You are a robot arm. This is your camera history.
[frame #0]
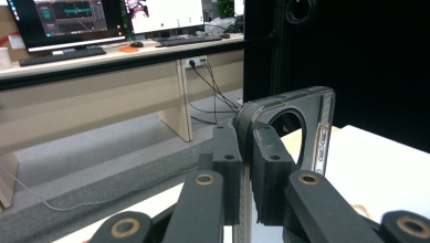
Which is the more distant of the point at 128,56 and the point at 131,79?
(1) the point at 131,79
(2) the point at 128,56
1
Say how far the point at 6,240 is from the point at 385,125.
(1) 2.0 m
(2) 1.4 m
1
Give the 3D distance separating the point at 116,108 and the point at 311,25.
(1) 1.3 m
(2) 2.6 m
1
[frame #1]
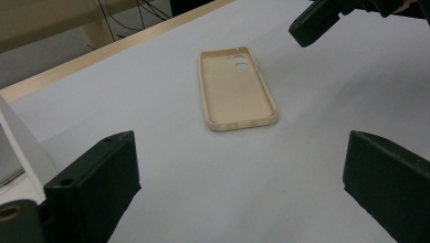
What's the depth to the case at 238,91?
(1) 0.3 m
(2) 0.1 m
1
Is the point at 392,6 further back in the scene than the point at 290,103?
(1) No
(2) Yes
1
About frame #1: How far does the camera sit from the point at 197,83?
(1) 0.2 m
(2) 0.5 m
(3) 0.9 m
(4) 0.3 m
4
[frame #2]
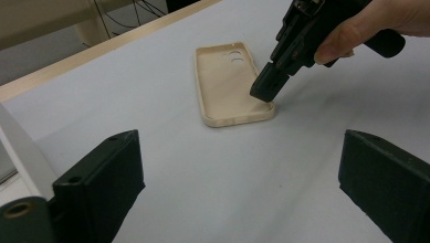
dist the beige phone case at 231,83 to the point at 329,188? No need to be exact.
0.2 m.
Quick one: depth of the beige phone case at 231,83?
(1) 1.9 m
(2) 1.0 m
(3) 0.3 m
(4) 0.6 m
3
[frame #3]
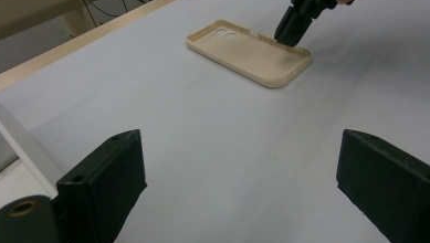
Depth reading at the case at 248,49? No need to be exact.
0.3 m.
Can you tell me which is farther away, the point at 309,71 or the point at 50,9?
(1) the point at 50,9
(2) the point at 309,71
1
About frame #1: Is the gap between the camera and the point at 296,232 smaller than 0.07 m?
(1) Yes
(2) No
2
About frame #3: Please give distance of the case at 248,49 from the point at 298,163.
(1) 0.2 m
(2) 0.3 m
1
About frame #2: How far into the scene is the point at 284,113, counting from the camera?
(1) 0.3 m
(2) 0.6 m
1
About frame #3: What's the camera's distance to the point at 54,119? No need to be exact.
0.3 m.
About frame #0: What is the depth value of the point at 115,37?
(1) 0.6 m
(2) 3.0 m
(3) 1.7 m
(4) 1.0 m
3
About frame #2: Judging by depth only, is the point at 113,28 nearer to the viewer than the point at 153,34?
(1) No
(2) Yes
1
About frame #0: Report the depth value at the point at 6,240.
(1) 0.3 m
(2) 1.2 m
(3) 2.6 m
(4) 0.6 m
2
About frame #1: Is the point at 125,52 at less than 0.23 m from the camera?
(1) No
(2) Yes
1
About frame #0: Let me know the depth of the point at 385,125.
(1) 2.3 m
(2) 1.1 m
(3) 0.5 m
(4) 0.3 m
2
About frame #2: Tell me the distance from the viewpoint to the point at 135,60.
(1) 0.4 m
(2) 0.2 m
1
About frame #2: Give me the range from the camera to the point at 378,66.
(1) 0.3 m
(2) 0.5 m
1
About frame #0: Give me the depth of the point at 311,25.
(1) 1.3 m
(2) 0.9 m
1
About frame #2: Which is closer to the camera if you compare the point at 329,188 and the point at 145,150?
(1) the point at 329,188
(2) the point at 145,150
1
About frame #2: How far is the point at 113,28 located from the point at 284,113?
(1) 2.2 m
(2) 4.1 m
1
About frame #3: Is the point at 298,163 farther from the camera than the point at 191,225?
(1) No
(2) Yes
2
